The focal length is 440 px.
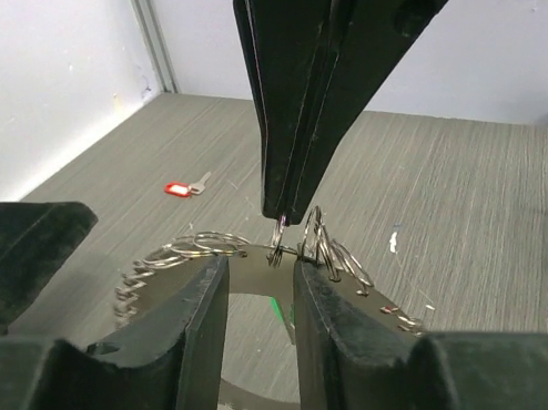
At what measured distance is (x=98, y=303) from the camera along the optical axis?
0.474 metres

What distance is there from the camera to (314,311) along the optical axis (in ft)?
0.312

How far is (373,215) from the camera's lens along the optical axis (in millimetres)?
516

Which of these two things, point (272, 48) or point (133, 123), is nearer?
point (272, 48)

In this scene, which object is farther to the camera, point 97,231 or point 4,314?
point 97,231

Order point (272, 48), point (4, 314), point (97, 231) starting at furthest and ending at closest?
point (97, 231)
point (4, 314)
point (272, 48)

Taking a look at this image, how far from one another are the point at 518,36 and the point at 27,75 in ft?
2.378

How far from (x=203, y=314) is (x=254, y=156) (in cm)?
57.2

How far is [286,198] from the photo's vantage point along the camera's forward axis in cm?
13.7

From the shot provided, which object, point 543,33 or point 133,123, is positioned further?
point 133,123

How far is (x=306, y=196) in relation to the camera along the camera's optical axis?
0.446ft

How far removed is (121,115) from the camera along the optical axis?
2.736 feet

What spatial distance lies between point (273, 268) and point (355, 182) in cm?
43.4

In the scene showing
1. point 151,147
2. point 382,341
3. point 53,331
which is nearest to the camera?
point 382,341

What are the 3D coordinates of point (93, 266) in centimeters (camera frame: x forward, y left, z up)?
(52.1, 21.9, -7.5)

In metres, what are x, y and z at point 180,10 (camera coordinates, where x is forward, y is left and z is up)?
(0.815, 0.175, 0.363)

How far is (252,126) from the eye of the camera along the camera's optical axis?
0.729 m

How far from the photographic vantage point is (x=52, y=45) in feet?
2.291

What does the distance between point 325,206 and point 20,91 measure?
0.502m

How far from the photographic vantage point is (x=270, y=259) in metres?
0.153

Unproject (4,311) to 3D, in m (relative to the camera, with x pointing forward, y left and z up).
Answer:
(0.354, 0.225, -0.090)

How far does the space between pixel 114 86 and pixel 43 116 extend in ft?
0.534

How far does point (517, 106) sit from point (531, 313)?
39.9 cm
